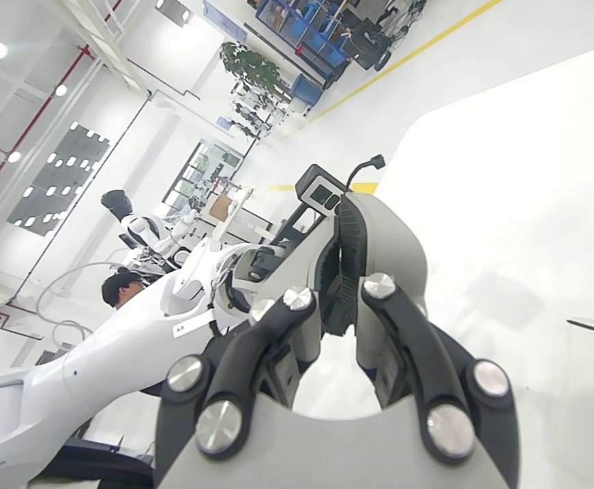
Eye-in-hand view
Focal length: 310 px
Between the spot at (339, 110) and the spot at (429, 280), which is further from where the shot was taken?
The spot at (339, 110).
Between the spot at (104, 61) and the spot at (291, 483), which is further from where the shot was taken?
The spot at (104, 61).
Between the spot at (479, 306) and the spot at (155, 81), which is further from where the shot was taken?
The spot at (155, 81).
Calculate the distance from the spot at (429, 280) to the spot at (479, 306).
8 cm.
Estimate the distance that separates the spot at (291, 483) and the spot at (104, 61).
738 cm.
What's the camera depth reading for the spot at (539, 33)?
128 cm.
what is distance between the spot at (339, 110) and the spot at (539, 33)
269 cm.
